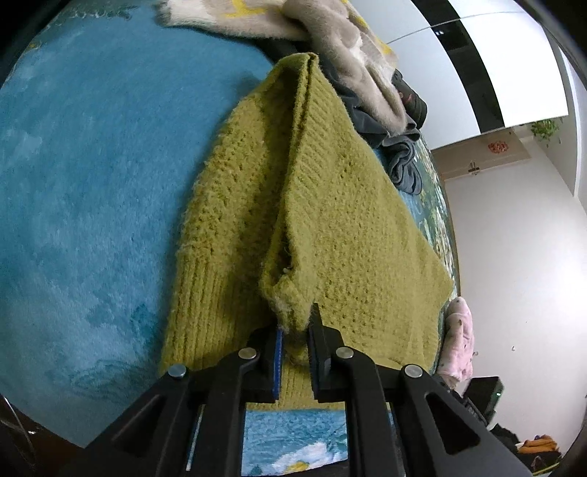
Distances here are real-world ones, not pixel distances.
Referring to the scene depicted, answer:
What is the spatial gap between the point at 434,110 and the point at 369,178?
6.404 feet

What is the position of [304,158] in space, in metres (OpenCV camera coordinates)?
(0.007, -0.059, 0.133)

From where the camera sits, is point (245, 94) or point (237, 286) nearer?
point (237, 286)

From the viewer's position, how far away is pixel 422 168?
0.743 metres

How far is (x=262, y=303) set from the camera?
11.3 centimetres

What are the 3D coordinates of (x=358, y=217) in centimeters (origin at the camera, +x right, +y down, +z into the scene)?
(5.5, -2.9, 18.0)

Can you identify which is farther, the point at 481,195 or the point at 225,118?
the point at 481,195

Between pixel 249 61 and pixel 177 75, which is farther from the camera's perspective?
pixel 249 61

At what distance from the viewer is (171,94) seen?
0.106 metres

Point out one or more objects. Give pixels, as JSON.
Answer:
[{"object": "hanging plant", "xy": [546, 128]}, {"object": "plush blue blanket", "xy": [91, 183]}, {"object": "black ceiling band", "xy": [473, 62]}]

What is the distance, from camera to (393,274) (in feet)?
0.681

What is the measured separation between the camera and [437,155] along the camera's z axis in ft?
9.765

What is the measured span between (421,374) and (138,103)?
0.193 meters

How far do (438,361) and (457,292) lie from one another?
0.602 meters

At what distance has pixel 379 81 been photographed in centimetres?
29.3

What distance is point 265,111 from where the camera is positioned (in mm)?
136

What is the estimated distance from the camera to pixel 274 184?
131mm

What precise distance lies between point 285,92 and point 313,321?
160mm
